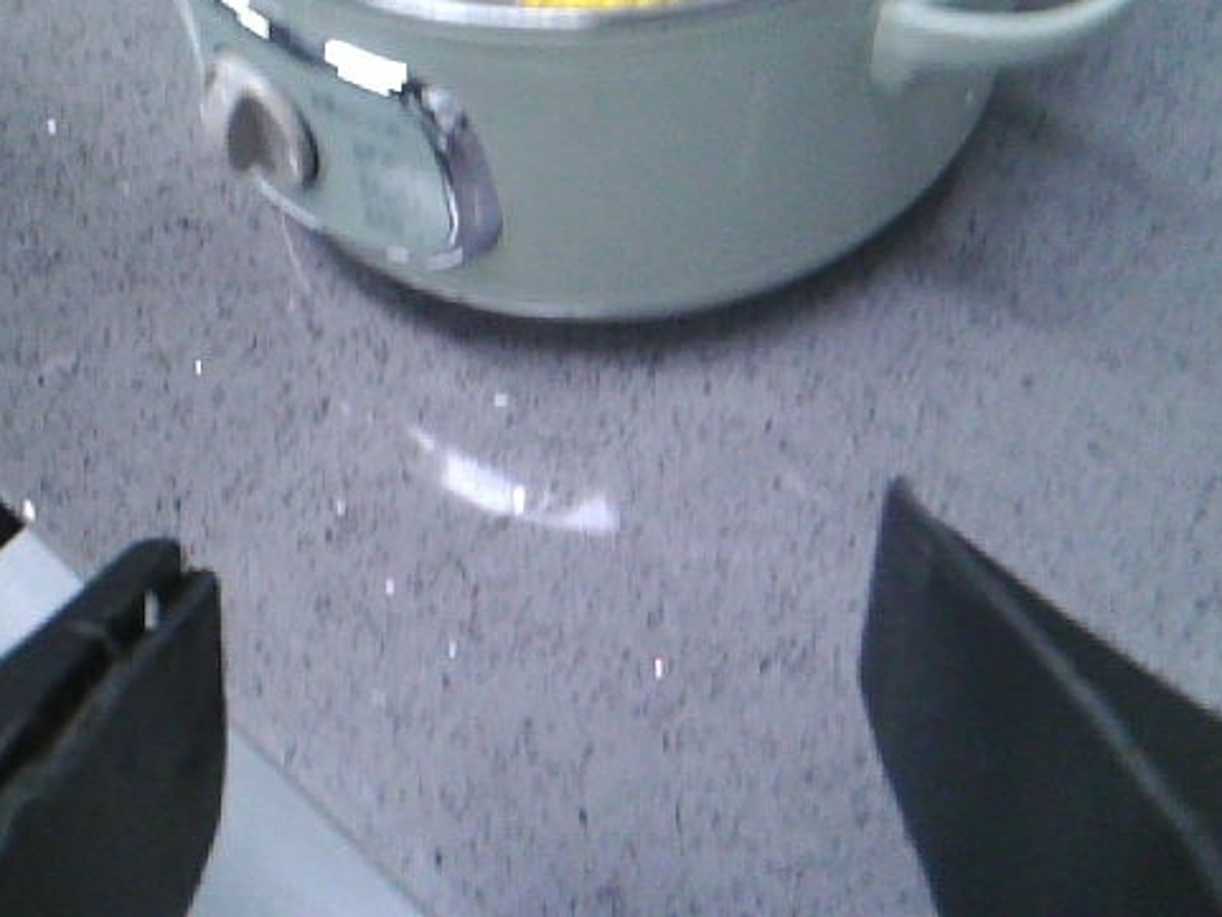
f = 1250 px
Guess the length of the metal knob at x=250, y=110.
The actual length of the metal knob at x=250, y=110 is close to 3.7 cm.
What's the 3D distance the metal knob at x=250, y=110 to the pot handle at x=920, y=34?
Measured point to point, the metal knob at x=250, y=110 and the pot handle at x=920, y=34 are 15.9 cm apart.
